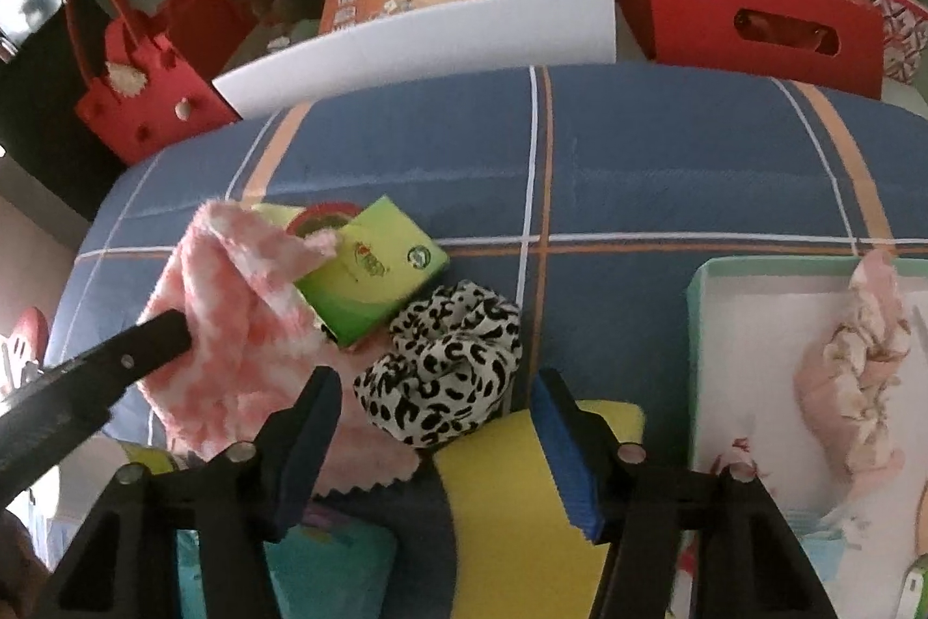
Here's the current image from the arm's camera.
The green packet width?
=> 0.042 m
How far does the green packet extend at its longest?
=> 0.062 m
